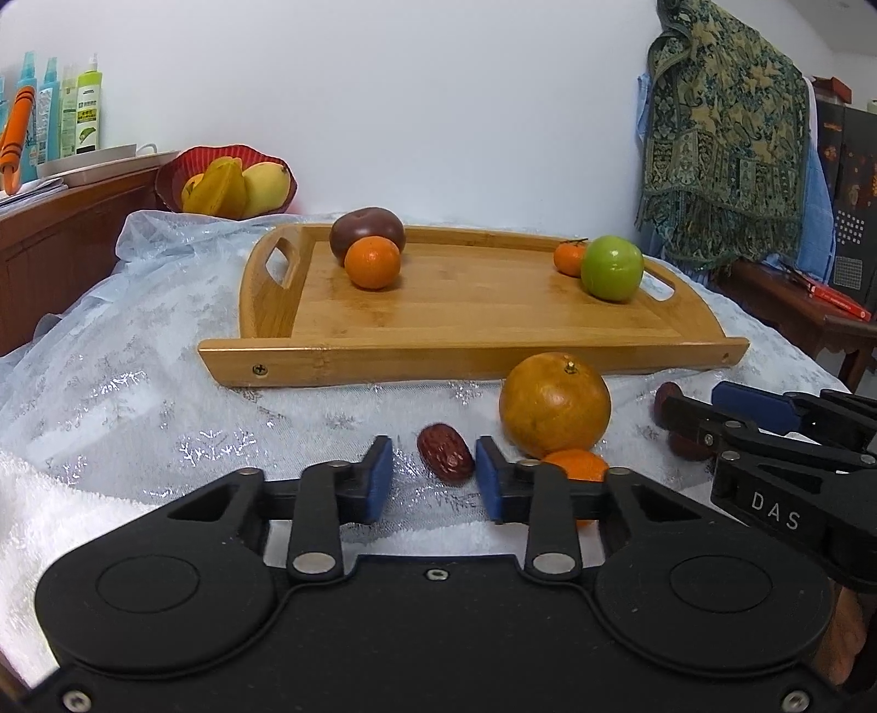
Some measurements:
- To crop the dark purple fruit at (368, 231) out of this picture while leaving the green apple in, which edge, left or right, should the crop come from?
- left
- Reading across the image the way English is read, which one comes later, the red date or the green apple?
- the green apple
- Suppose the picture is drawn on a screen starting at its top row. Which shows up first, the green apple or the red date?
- the green apple
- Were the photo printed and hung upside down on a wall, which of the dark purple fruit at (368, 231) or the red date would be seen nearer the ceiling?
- the red date
